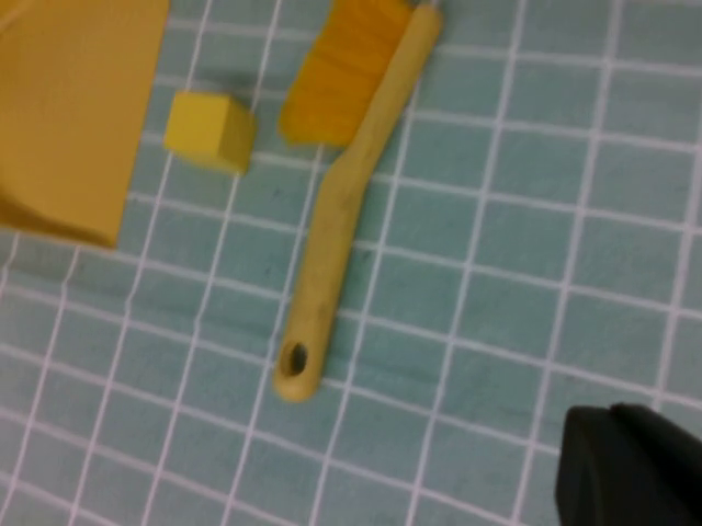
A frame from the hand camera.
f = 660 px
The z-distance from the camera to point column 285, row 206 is 38 centimetres.
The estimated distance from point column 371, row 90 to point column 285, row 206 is 8 centimetres.
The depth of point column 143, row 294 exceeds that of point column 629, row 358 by 9 centimetres.
